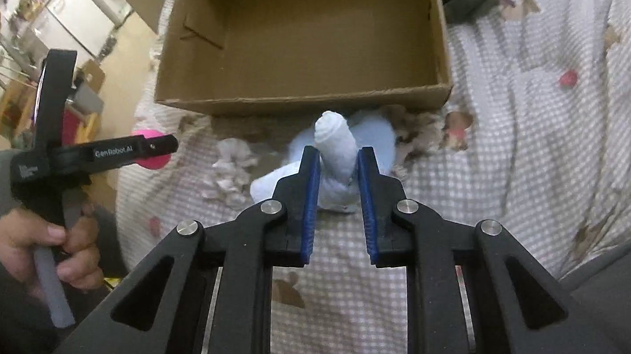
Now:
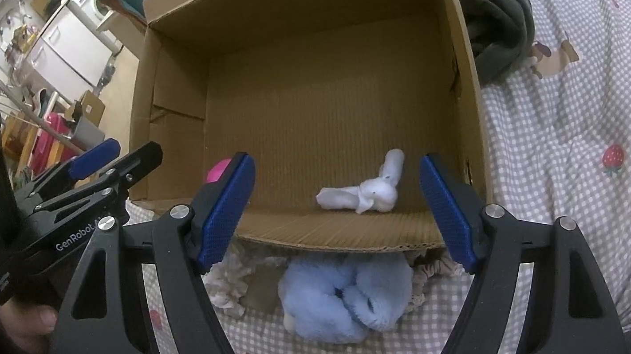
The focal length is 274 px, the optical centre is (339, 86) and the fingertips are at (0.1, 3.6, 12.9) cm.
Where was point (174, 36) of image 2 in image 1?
out of view
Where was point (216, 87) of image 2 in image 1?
[234, 23]
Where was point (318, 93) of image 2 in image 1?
[320, 25]
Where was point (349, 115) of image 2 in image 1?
[345, 43]
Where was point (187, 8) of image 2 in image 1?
out of view
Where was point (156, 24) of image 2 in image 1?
out of view
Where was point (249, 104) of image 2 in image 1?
[263, 32]
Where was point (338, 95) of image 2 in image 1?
[337, 27]
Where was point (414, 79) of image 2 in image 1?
[399, 13]
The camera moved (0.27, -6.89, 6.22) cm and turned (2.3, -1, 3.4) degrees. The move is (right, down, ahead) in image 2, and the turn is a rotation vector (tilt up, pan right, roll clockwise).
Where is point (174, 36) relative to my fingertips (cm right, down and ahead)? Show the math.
Same point in image 1: out of view, so can't triangulate
Depth ≈ 25.4 cm
Right of the camera ≈ -17.9 cm
Down from the camera ≈ -5.4 cm
From the fingertips = (right, down, depth) - fingertips = (-17.9, -5.4, 25.4) - (0.1, 3.6, 12.9) = (-18.0, -9.0, 12.5) cm
Is that point where the fingertips would close? no
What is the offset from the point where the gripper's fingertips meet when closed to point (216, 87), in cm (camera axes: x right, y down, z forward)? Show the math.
Same point in image 1: (234, 23)
Lens distortion: too large to triangulate
Depth ≈ 30.3 cm
Right of the camera ≈ -14.7 cm
Down from the camera ≈ 0.2 cm
From the fingertips = (right, down, depth) - fingertips = (-14.7, 0.2, 30.3) - (0.1, 3.6, 12.9) = (-14.8, -3.4, 17.4) cm
Is that point where the fingertips would close? no
